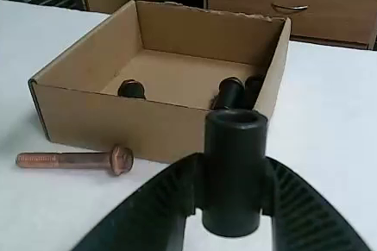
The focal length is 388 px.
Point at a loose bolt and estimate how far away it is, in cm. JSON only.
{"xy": [74, 159], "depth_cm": 25.0}
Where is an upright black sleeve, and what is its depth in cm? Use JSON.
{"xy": [234, 160], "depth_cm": 11.6}
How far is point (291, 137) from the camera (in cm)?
29.7
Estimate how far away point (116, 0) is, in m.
1.251
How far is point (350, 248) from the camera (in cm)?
8.8
